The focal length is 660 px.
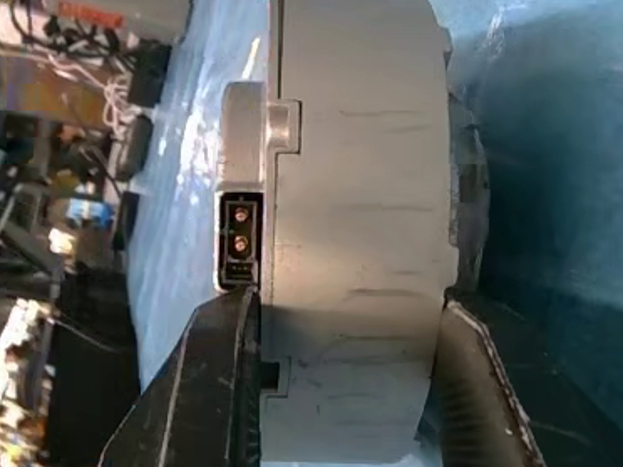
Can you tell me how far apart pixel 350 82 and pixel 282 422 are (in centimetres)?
5.0

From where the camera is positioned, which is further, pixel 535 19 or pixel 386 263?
pixel 535 19

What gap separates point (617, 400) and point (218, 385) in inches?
2.29

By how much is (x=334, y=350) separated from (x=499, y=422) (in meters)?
0.028

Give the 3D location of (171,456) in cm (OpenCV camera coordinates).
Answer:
(-1.4, 2.2, 6.3)

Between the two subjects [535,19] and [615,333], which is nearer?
[615,333]

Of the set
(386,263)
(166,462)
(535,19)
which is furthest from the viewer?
(535,19)

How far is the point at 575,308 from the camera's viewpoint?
4.11 inches

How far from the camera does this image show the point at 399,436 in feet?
0.325

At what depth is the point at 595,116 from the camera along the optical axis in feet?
0.353

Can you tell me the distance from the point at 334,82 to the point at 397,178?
0.65 inches

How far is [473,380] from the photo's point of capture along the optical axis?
0.251 feet

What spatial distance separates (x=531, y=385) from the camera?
0.069m

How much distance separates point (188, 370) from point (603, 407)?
0.199 ft

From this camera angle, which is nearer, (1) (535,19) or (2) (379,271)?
(2) (379,271)

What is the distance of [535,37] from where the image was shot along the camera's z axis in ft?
0.411

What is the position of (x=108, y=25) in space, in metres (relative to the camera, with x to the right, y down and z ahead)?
(-0.240, -0.245, 0.768)

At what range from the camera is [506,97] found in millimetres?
131

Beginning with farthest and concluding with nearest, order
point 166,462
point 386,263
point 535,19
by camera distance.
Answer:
point 535,19, point 386,263, point 166,462

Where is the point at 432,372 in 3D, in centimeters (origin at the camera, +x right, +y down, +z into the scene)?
(1.7, 1.9, 9.3)

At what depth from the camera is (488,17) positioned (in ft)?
0.463

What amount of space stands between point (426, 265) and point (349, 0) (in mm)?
43

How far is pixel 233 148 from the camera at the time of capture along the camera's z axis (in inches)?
3.87
